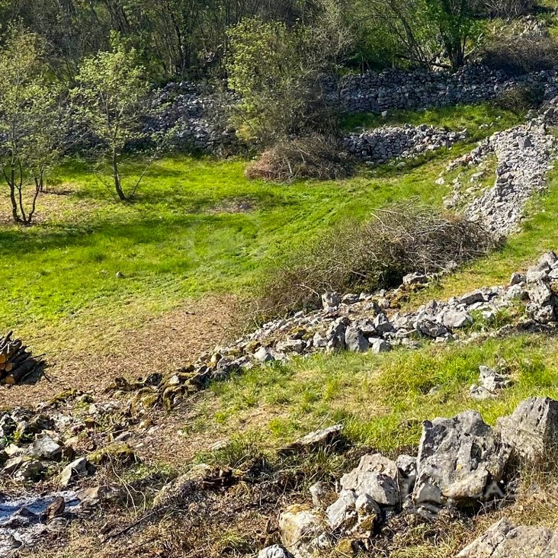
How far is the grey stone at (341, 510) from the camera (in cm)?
511.7
